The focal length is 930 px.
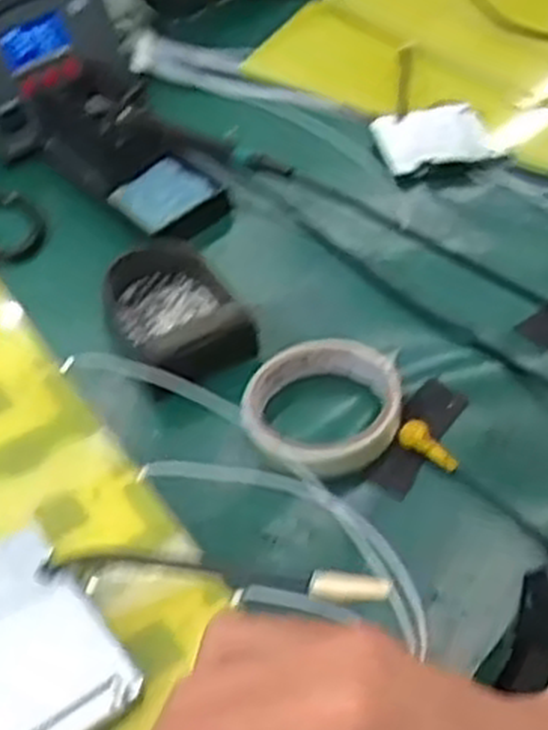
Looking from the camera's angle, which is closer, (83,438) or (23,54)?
(83,438)

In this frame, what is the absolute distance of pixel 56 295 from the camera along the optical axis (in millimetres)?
641

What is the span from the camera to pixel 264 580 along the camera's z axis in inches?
19.62

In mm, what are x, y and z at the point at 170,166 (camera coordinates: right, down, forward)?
(-74, -144, 687)

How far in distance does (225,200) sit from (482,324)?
0.205 metres

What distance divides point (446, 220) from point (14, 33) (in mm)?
340

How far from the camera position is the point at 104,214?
0.673 meters

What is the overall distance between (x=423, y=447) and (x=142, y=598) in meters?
0.247

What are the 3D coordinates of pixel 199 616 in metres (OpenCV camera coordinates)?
(-0.026, 0.090, 0.327)

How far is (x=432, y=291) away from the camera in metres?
0.624

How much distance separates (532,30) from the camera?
81.3 cm

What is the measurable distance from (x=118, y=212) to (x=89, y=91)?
0.285 feet

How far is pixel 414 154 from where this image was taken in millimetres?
701

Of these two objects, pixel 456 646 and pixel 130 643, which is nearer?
pixel 130 643

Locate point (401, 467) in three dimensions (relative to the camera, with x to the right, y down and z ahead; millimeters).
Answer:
(74, 60, 535)

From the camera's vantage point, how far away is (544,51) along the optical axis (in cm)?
82.3

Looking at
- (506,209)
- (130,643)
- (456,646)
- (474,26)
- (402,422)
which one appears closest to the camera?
(130,643)

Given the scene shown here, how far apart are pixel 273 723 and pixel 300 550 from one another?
252 mm

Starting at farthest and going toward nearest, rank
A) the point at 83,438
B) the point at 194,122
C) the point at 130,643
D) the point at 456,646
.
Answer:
the point at 194,122 > the point at 456,646 > the point at 83,438 > the point at 130,643

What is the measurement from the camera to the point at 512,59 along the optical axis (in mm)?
841

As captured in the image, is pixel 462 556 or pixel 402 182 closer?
pixel 462 556

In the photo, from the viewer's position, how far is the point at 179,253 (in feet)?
2.049
